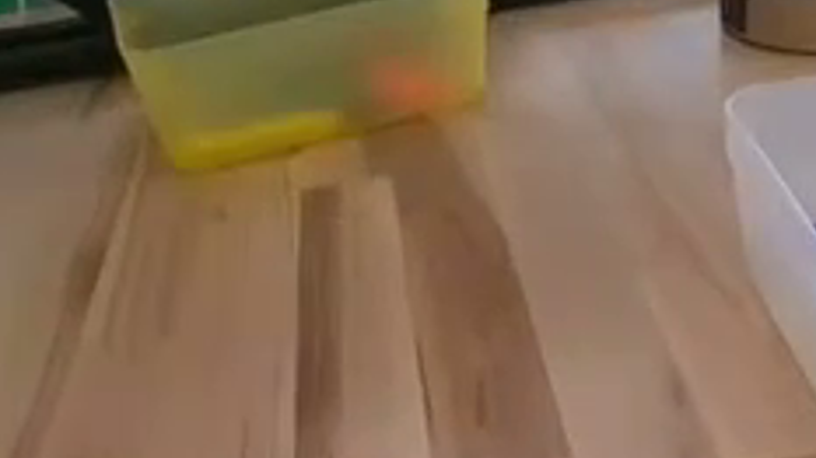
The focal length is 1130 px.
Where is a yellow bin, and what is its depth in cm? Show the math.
Pixel: (292, 50)
Endpoints: (139, 87), (484, 7)
Span in pixels = sqrt((484 - 139)^2 + (87 - 7)^2) = 354 px
Actual span ≈ 17.4 cm
Distance from the camera = focal length * actual span / span in pixels = 1130 * 17.4 / 354 = 55.5 cm
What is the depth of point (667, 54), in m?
0.63
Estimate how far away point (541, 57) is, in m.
0.65
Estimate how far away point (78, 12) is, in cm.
69.7
